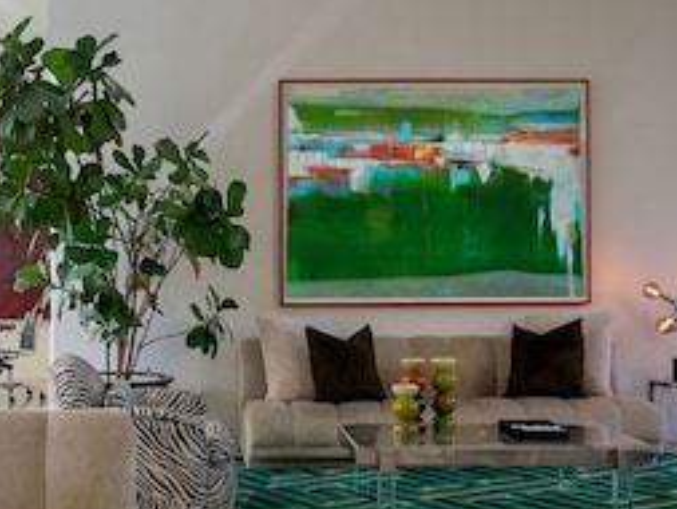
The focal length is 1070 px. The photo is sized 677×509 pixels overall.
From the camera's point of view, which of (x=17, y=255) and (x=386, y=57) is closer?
(x=386, y=57)

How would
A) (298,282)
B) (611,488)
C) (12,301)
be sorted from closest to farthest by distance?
(611,488) < (298,282) < (12,301)

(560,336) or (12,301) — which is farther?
(12,301)

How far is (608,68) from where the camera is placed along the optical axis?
7.44 meters

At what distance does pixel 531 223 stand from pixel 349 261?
1231mm

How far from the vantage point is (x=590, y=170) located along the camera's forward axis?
7.38 metres

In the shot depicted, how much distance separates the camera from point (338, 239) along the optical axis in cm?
715

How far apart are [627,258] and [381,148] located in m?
1.81

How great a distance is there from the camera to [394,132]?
23.6ft

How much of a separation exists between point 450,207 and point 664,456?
79.9 inches

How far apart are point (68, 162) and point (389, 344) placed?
2.34 metres

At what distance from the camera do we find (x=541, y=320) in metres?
7.07

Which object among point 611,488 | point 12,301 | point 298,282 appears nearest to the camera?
point 611,488

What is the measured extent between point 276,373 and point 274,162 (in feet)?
4.78

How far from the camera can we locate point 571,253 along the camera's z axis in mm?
7346

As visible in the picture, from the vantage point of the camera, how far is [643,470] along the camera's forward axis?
6.38 m

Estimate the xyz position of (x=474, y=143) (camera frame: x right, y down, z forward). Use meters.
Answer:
(0.89, -0.74, 7.27)

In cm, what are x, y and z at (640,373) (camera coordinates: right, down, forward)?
(199, 80, 743)

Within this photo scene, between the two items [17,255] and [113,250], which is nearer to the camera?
[113,250]

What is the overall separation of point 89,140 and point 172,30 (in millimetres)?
1264

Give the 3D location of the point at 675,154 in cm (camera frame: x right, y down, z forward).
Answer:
(222, -67, 748)

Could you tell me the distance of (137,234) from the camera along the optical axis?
6.70 m

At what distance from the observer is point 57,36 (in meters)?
6.97
